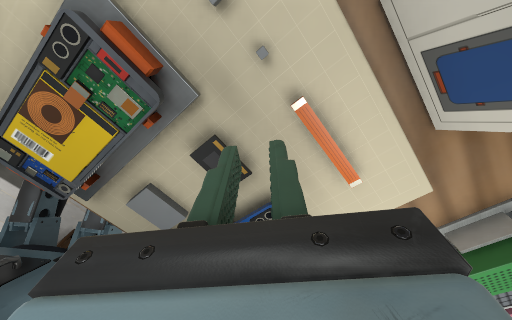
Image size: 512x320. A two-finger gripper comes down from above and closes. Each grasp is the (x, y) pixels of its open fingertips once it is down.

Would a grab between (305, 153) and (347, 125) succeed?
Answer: Yes

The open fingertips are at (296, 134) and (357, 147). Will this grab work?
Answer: Yes

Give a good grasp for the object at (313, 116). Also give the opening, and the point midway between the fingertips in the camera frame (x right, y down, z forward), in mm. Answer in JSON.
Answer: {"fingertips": [[311, 153], [344, 132]], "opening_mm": 35, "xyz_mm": [67, -16, 197]}

